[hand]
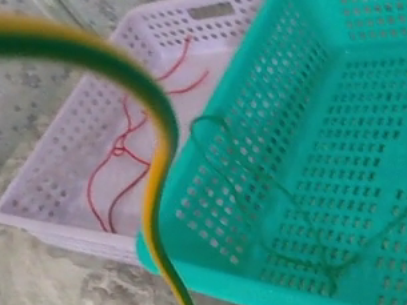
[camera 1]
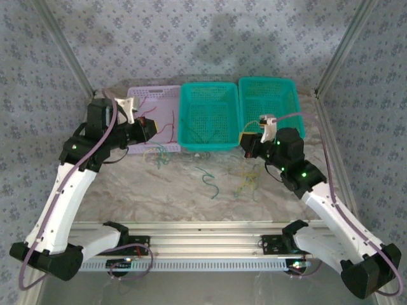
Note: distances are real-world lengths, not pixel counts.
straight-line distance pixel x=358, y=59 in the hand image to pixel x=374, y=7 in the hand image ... 6 cm.
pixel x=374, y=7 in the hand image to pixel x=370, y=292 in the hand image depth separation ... 13 cm.
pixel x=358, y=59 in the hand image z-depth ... 54 cm.
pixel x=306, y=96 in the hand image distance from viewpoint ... 52 cm.
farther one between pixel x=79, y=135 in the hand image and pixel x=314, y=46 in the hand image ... Pixel x=79, y=135 in the hand image.
